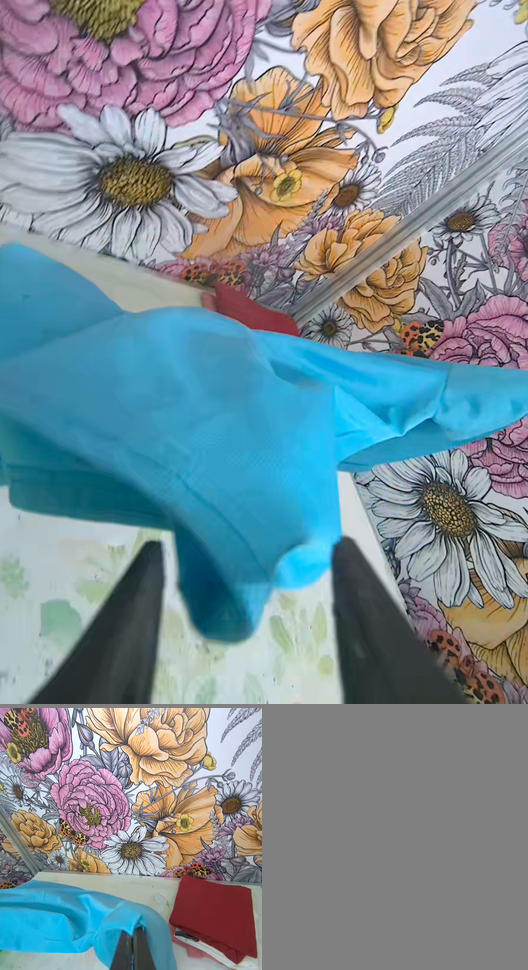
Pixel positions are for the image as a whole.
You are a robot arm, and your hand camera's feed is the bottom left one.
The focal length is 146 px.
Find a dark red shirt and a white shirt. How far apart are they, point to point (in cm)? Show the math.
Dark red shirt: pixel (215, 912), depth ≈ 45.4 cm
White shirt: pixel (205, 948), depth ≈ 41.3 cm
Gap in the image plane ≈ 9.2 cm
Depth gap = 45.4 − 41.3 = 4.1 cm
Total distance = √(gap in the image plane² + depth gap²) = √(9.2² + 4.1²) = 10.1 cm
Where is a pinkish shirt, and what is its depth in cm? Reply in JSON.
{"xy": [190, 953], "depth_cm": 42.6}
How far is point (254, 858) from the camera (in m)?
0.533
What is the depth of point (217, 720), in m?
0.360
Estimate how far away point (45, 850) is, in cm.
82.0
